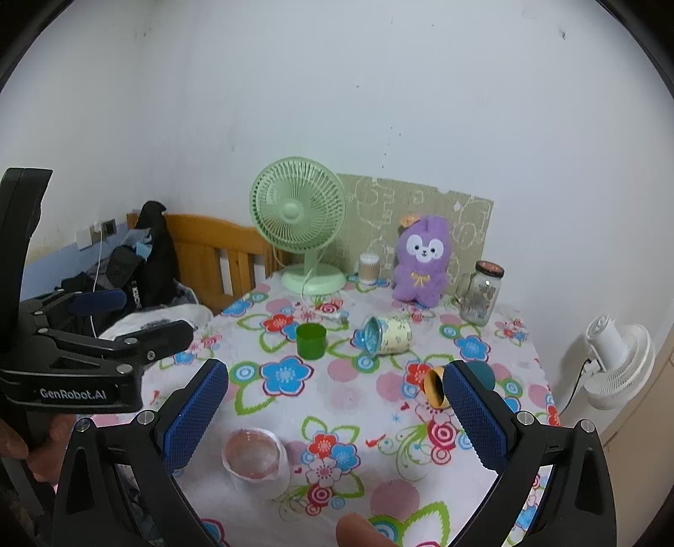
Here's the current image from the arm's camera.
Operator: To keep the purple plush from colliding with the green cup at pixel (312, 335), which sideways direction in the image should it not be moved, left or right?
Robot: left
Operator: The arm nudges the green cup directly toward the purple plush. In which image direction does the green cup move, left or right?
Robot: right
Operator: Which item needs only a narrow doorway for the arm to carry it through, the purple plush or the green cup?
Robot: the green cup
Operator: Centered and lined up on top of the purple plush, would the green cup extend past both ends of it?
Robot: no
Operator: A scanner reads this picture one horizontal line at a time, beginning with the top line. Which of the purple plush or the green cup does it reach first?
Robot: the purple plush
